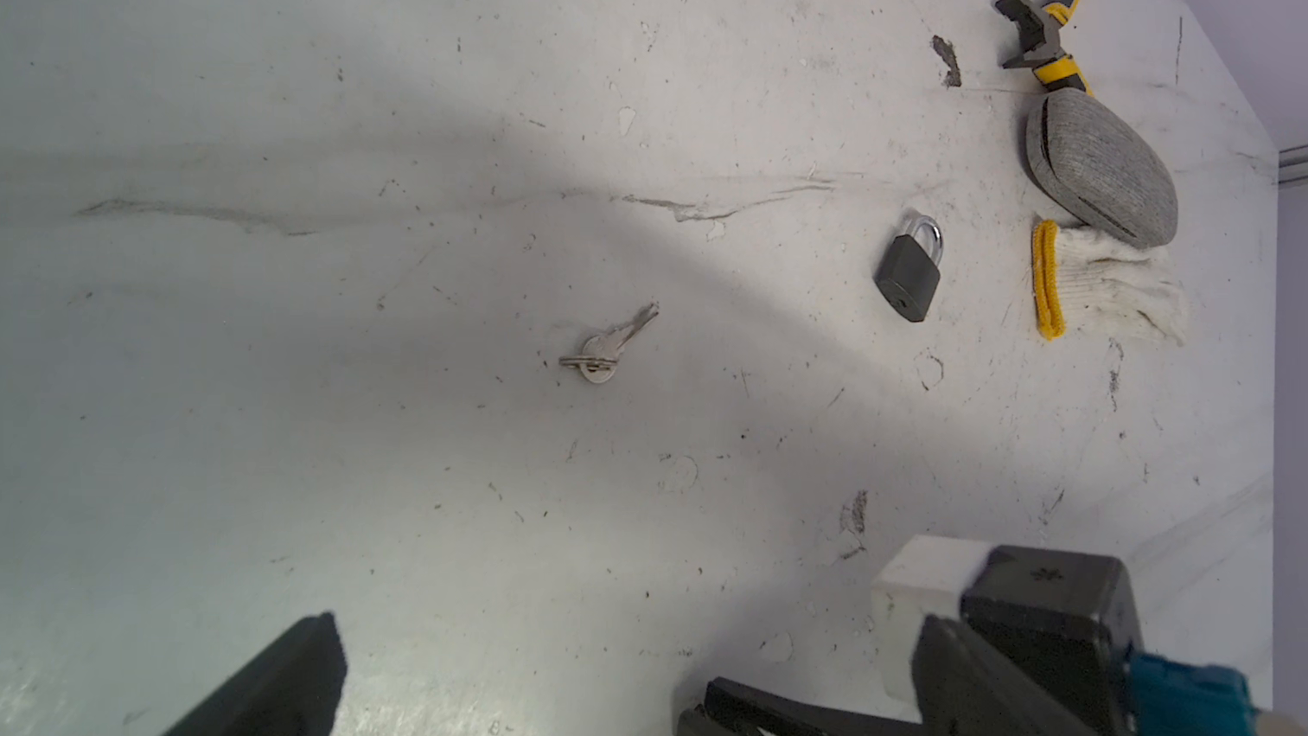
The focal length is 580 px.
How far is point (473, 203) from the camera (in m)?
0.193
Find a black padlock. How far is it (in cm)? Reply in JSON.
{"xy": [905, 278], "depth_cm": 28.6}
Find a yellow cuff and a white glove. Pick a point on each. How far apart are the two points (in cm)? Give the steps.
Yellow cuff: pixel (1043, 263), depth ~ 36.5 cm
White glove: pixel (1107, 289), depth ~ 37.8 cm
Gap in the image plane ~ 5.3 cm
Depth gap = 37.8 - 36.5 = 1.3 cm
Total distance = sqrt(gap in the image plane**2 + depth gap**2) = sqrt(5.3**2 + 1.3**2) = 5.5 cm
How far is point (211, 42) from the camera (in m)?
0.160
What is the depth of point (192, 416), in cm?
15.2
